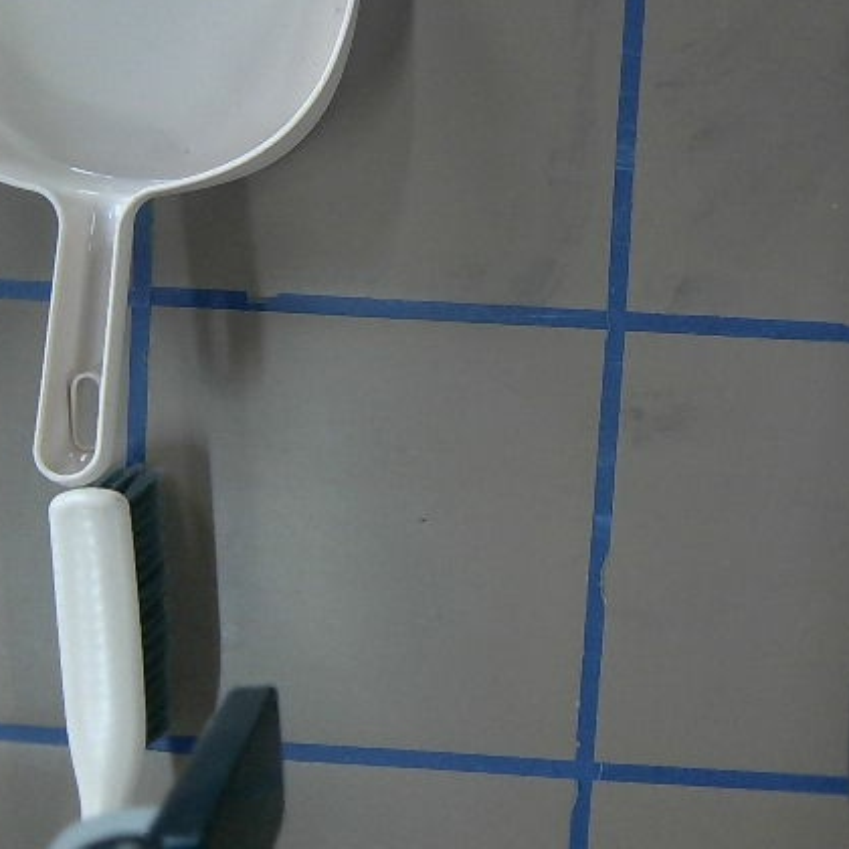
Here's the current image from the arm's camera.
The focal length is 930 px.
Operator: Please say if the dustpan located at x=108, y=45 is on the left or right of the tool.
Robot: left
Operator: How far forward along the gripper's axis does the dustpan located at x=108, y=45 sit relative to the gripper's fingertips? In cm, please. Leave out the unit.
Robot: 33.1
